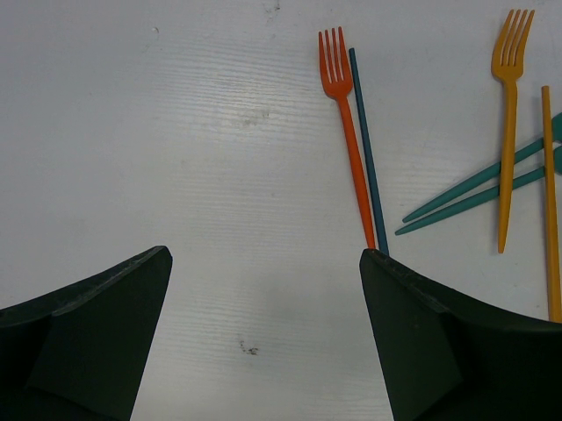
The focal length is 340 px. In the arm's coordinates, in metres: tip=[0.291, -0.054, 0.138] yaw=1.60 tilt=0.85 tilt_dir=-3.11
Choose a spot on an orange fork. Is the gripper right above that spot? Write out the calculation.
Orange fork: at (336, 78)
Where the gripper would land: (271, 232)
Offset right in the picture: about 0.049 m
Offset up in the picture: about 0.119 m
Picture right, in the arm's axes = (cos(yaw), sin(yaw)) = (cos(1.60), sin(1.60)) = (-0.029, 1.000)
Picture up, in the arm's axes = (-sin(yaw), cos(yaw)) = (-1.000, -0.029)
Move = offset right * picture right + offset up * picture up = 0.049 * (-0.029, 1.000) + 0.119 * (-1.000, -0.029) = (-0.120, 0.046) m
Target = tip + move = (0.291, -0.054) + (-0.120, 0.046) = (0.171, -0.008) m
Distance to move = sqrt((-0.120)^2 + 0.046^2) = 0.129 m
Lined up (within 0.02 m)? 0.129 >= 0.02, so no
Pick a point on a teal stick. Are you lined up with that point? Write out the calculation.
Teal stick: at (488, 173)
Where the gripper would land: (271, 232)
Offset right in the picture: about 0.166 m
Offset up in the picture: about 0.047 m
Picture right, in the arm's axes = (cos(yaw), sin(yaw)) = (cos(1.60), sin(1.60)) = (-0.029, 1.000)
Picture up, in the arm's axes = (-sin(yaw), cos(yaw)) = (-1.000, -0.029)
Move = offset right * picture right + offset up * picture up = 0.166 * (-0.029, 1.000) + 0.047 * (-1.000, -0.029) = (-0.052, 0.165) m
Target = tip + move = (0.291, -0.054) + (-0.052, 0.165) = (0.239, 0.111) m
Distance to move = sqrt((-0.052)^2 + 0.165^2) = 0.173 m
Lined up (within 0.02 m)? 0.173 >= 0.02, so no
